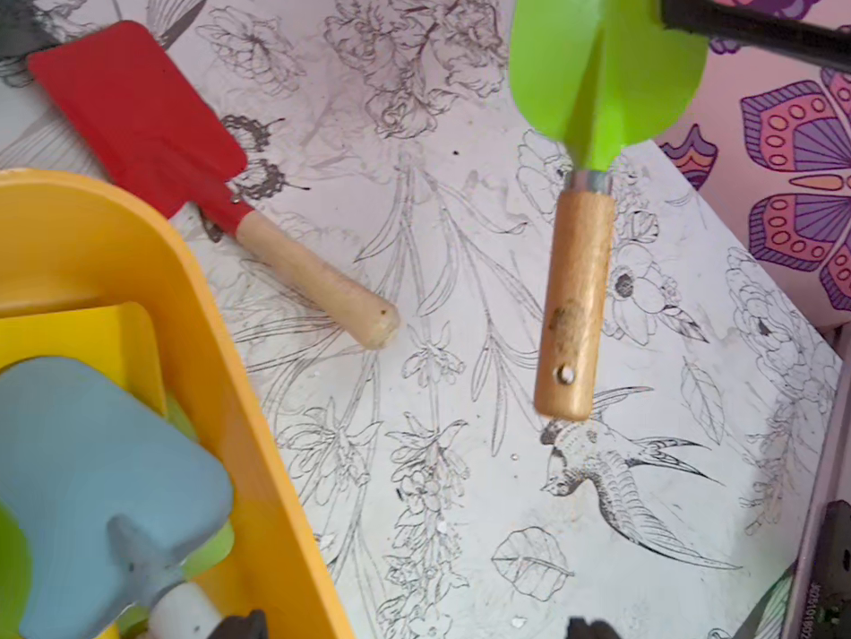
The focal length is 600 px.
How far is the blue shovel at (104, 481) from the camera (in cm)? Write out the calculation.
Actual size ≈ 8.3 cm
Opposite edges: (73, 359), (137, 606)
Size in pixels = √((137 - 73)² + (606 - 359)²) = 255 px
Distance from the camera = focal length × actual size / size in pixels = 600 × 8.3 / 255 = 19.5 cm
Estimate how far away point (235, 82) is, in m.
0.337
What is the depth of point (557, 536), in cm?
31.5
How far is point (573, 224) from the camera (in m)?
0.228
